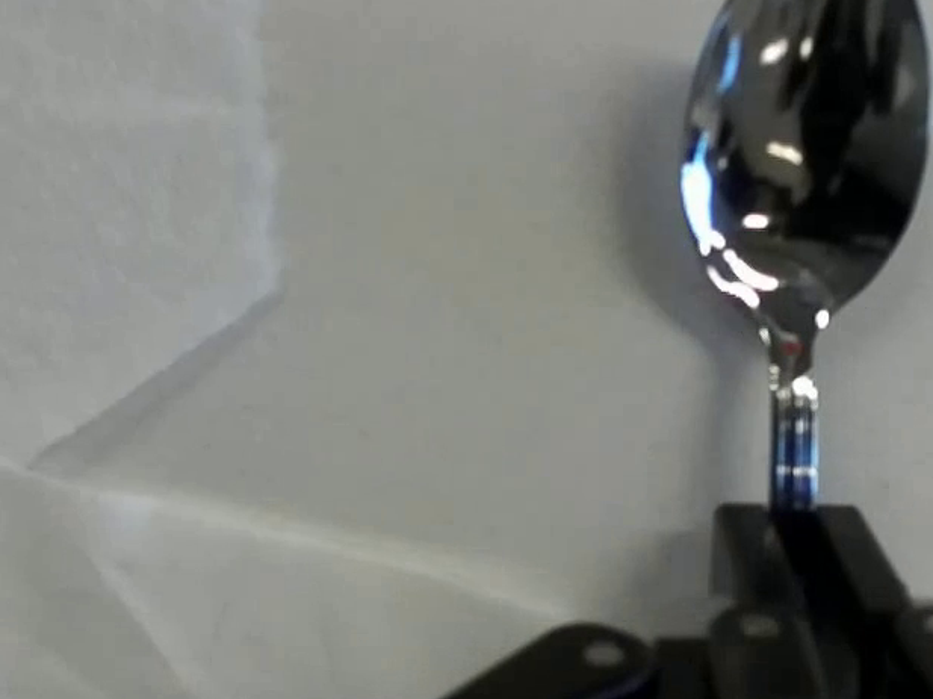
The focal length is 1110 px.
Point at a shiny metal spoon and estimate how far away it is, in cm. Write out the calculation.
Pixel: (806, 136)
Endpoints: (681, 192), (905, 227)
Size in the image = √((905 − 681)² + (227 − 192)²) = 227 px
True size ≈ 3.2 cm
Depth = focal length × true size ÷ size in the image = 1110 × 3.2 ÷ 227 = 15.6 cm
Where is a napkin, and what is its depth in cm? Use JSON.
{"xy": [26, 247], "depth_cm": 17.3}
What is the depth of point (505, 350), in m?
0.176
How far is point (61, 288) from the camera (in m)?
0.174
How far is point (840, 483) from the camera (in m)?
0.180
